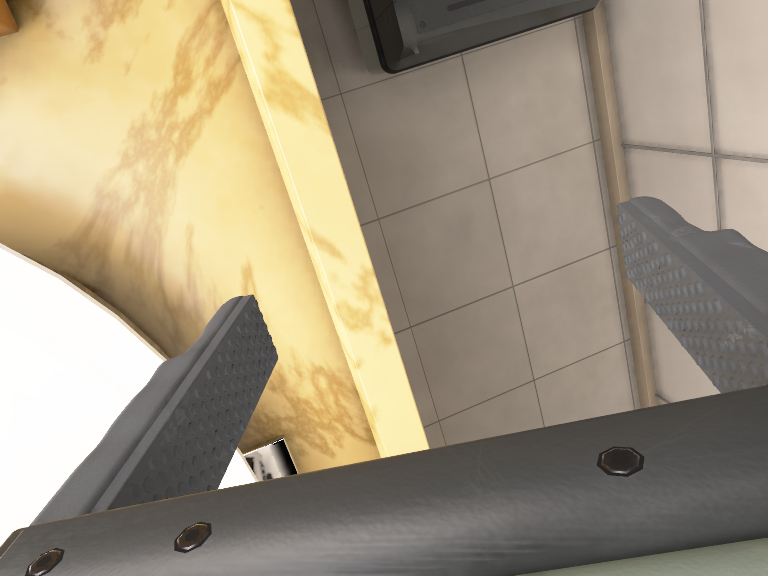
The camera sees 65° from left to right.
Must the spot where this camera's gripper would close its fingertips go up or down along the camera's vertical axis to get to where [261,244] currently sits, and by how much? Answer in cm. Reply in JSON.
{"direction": "up", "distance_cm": 3.7}

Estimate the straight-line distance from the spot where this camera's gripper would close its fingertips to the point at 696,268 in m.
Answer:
0.079

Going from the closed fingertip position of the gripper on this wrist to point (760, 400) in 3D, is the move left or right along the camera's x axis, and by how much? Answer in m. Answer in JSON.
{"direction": "right", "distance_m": 0.026}

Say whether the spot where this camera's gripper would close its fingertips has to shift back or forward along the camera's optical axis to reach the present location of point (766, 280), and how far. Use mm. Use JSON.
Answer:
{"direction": "back", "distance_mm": 76}

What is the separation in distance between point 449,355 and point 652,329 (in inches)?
23.21

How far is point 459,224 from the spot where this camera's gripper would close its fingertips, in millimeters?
1358

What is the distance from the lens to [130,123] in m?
0.464

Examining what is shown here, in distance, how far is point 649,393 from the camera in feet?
5.886

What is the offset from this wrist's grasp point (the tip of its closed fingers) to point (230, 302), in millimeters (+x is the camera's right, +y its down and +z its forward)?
(-63, 5, 1)

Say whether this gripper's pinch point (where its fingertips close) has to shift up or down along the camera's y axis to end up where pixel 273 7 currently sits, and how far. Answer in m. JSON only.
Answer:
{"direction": "up", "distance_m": 0.189}

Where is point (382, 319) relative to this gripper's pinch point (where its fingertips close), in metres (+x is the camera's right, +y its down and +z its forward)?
(-0.017, 0.027, 0.313)

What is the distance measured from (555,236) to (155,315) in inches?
50.61

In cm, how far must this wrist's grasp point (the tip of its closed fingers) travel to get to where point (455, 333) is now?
144.1

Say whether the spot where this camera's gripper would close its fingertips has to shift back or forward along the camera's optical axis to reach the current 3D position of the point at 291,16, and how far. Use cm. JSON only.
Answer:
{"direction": "forward", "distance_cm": 22.9}

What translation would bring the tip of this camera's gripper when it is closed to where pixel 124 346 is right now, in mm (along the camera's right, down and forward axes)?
(-202, 43, 250)

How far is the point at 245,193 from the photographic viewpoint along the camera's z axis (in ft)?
1.649

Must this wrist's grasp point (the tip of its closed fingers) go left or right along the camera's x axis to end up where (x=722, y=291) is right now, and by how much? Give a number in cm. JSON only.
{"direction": "right", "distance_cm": 4.7}

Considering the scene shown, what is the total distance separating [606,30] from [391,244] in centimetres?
71.5

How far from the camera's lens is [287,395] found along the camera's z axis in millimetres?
566

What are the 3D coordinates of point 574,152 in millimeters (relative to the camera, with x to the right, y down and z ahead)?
(489, -348, 1553)
